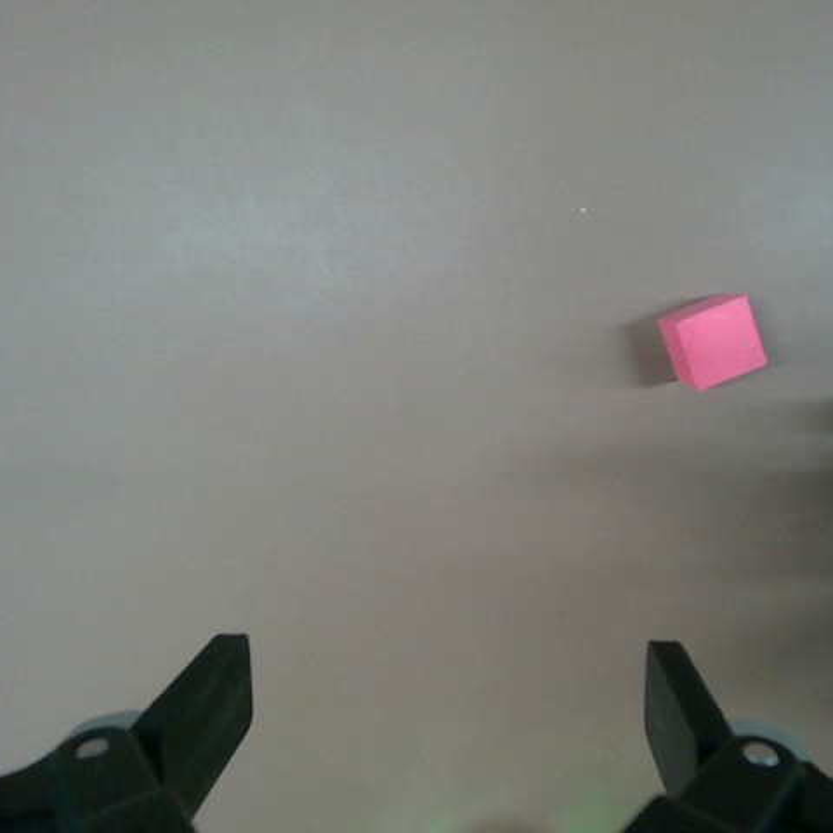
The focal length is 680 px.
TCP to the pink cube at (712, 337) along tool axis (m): 0.380
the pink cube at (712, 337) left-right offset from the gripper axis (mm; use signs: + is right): 185
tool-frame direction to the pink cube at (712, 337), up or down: up
